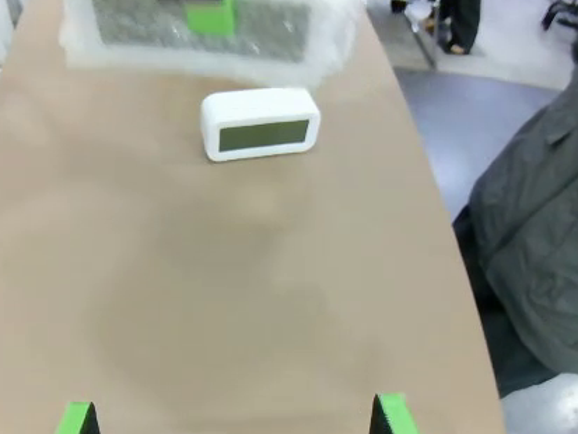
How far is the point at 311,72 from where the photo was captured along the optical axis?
0.249m

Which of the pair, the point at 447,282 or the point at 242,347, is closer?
the point at 242,347

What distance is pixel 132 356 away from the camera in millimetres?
465

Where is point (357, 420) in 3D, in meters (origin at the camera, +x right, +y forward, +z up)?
(0.070, 0.466, -0.195)

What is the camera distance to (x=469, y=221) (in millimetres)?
798

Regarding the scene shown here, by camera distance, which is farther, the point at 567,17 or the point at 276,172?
the point at 567,17

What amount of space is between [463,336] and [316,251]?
191 millimetres

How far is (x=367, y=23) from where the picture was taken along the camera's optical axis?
846mm

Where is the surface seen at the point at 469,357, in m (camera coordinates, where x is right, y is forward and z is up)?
(0.201, 0.523, -0.149)

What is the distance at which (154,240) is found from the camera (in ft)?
1.780

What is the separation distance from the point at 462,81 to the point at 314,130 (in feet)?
6.377

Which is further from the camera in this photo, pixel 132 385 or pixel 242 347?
pixel 242 347

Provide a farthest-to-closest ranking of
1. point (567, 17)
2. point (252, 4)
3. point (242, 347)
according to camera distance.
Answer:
point (567, 17) → point (242, 347) → point (252, 4)

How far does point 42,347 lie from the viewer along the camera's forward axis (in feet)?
1.485

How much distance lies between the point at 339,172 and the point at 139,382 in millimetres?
348

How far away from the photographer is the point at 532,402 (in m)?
1.455

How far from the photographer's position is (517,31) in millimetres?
2721

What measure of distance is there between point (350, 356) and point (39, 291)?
0.330 m

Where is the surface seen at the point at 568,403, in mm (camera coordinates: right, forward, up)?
(966, 1469, -596)

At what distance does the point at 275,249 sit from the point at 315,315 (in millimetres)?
87

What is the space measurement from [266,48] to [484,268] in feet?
1.993

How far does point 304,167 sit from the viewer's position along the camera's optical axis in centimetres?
63.2

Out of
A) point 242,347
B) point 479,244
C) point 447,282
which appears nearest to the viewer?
point 242,347
